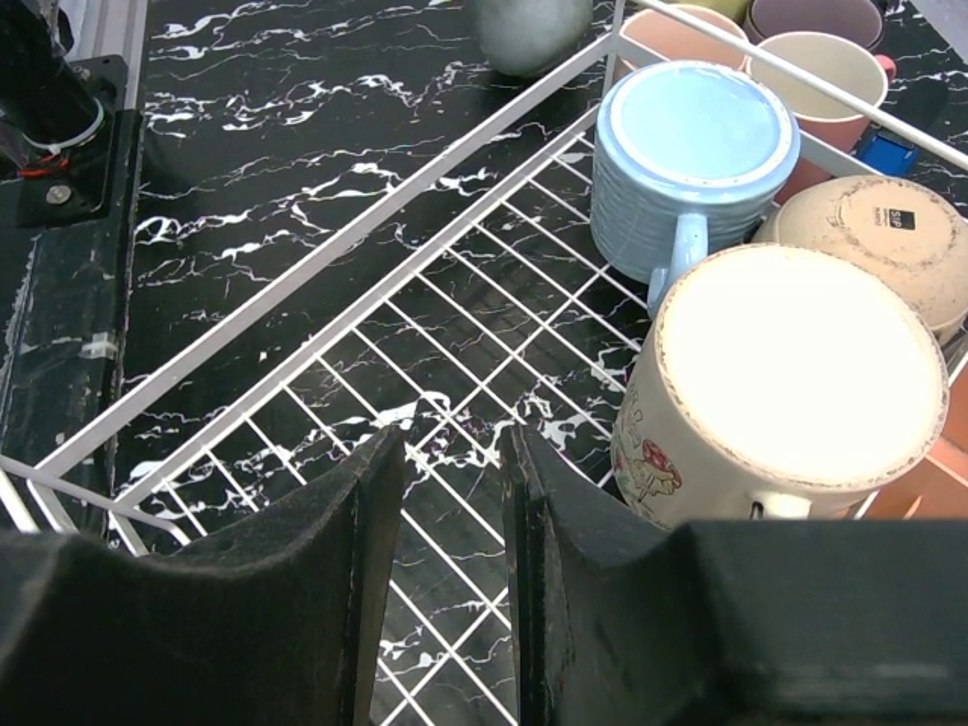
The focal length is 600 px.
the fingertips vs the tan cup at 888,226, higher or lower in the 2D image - Lower.
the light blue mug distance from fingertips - 8.8 inches.
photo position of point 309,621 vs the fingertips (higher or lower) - Lower.
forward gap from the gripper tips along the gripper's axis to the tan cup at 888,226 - 5.1 inches.
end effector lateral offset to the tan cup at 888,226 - Right: 7.4 inches.
